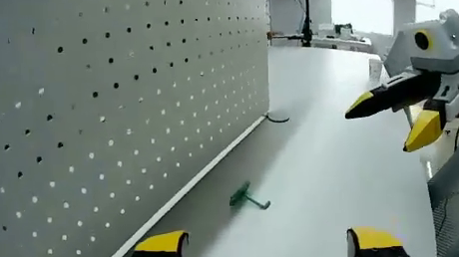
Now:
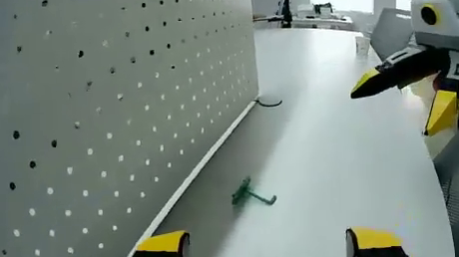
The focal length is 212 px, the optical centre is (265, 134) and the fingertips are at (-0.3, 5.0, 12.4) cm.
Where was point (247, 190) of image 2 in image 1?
[244, 194]
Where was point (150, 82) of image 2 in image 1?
[168, 90]
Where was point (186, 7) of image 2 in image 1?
[204, 25]
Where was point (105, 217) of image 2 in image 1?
[100, 214]
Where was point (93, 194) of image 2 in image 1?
[92, 192]
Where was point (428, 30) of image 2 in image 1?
[421, 55]
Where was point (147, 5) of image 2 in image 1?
[169, 23]
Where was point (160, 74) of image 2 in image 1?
[177, 83]
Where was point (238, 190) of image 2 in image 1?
[236, 193]
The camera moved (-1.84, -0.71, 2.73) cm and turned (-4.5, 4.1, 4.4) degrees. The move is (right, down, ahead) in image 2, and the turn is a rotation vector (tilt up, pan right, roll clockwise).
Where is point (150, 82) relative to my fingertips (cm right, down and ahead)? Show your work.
In image 1: (168, 90)
Lens distortion: too large to triangulate
Depth by eye ≈ 18.9 cm
Right of the camera ≈ -11.9 cm
Down from the camera ≈ -5.4 cm
Offset = (right, down, depth) - fingertips = (-11.9, -5.4, 18.9) - (-0.3, 5.0, 12.4) = (-11.6, -10.4, 6.5) cm
Between the fingers? no
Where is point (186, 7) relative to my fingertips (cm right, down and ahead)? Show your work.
In image 1: (204, 25)
Lens distortion: too large to triangulate
Depth by eye ≈ 21.0 cm
Right of the camera ≈ -9.7 cm
Down from the camera ≈ -15.5 cm
Offset = (right, down, depth) - fingertips = (-9.7, -15.5, 21.0) - (-0.3, 5.0, 12.4) = (-9.4, -20.5, 8.6) cm
Between the fingers? no
